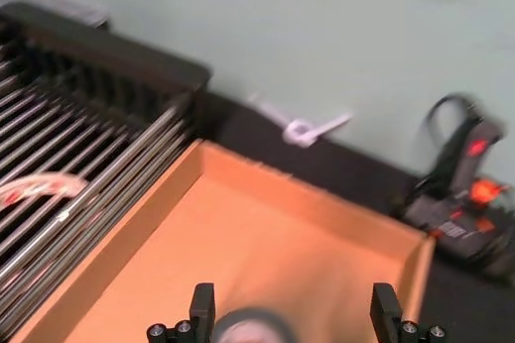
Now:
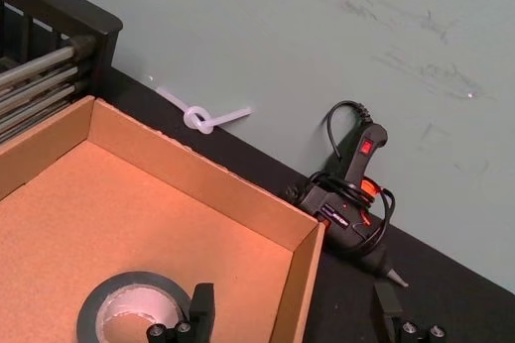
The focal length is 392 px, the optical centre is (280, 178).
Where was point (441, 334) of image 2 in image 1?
on the gripper
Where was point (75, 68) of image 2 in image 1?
[181, 121]
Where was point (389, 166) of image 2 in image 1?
[512, 158]
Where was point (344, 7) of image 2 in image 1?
out of view
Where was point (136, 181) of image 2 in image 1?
[246, 210]
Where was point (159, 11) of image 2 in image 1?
[247, 38]
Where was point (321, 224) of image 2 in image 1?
[430, 238]
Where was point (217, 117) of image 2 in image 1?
[318, 127]
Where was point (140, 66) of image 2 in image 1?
[241, 90]
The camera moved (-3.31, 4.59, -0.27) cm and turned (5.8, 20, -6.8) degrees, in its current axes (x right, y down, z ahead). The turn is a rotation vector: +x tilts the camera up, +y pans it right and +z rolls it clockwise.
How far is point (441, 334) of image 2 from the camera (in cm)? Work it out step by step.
In image 1: it moves with the camera, so can't triangulate
Depth by eye ≈ 15.0 cm
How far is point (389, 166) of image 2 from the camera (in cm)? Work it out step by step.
In image 1: (512, 158)
Lens distortion: small
Corrected for the turn = (512, 158) rotated by (-5.8, -20, 6.8) degrees = (352, 215)
Parallax in y = 215 − 166 = 49 px
Pixels from centre = 215 − 178 = 37 px
Depth = (focal length × move down − pixels from centre × move ahead) / parallax = (392 × 4.59 − 37 × (-0.27)) / 49 = (1799.28 − (-9.99)) / 49 = 1809.27 / 49 = 36.9 cm
